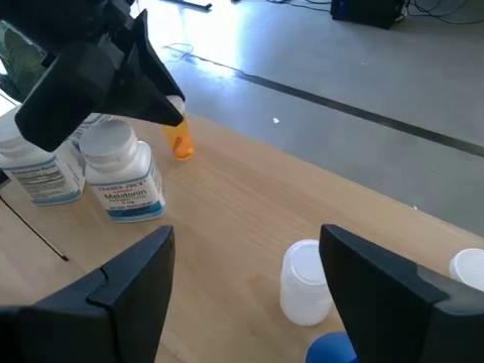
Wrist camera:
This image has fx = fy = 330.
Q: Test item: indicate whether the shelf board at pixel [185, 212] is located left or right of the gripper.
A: I'd say left.
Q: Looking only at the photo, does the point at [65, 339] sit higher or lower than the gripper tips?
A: In the photo, the point at [65, 339] appears lower than the gripper tips.
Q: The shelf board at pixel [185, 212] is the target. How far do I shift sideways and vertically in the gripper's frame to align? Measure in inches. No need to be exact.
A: Shift 2 in left and 3 in down.
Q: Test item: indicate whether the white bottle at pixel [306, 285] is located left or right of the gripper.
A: I'd say right.
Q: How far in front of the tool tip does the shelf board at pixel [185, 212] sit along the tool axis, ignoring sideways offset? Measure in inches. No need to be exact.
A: Estimated 6 in.
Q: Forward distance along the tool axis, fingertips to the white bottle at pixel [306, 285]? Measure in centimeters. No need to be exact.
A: 5 cm from the fingertips.
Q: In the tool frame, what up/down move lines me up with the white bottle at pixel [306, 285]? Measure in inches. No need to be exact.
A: Shift 2 in down.
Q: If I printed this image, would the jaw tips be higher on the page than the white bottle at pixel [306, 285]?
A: Yes.
